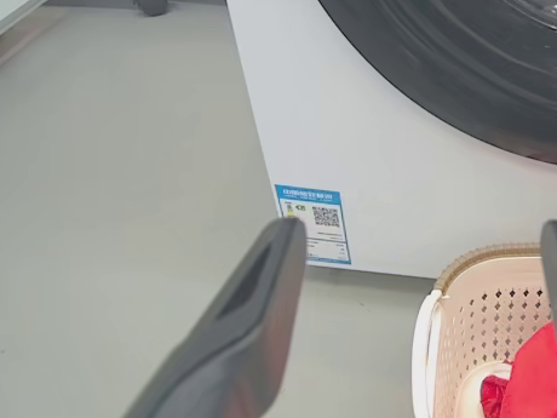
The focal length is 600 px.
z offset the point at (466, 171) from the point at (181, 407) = 16.2 in.
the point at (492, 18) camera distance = 14.8 in.
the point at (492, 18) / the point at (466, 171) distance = 5.9 in.
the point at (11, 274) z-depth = 28.6 in.
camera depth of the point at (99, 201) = 31.2 in.
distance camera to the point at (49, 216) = 31.0 in.
